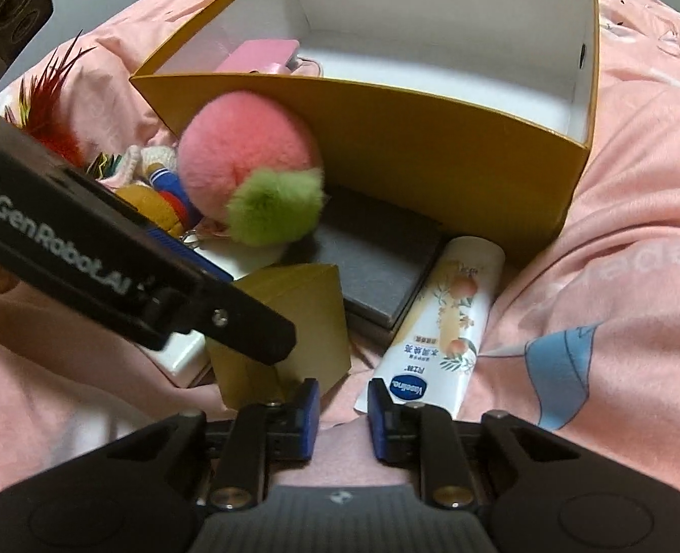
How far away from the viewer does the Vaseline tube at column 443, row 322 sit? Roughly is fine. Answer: Roughly 195mm from the viewpoint.
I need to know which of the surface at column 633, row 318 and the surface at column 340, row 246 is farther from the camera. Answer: The surface at column 340, row 246 is deeper.
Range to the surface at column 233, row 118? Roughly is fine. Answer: Its depth is about 179mm.
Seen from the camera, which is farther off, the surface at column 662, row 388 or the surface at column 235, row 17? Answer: My answer is the surface at column 235, row 17.
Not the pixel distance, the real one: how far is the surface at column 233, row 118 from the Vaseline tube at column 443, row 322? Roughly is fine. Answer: ~154mm
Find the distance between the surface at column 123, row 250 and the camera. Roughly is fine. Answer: Looks like 70mm.
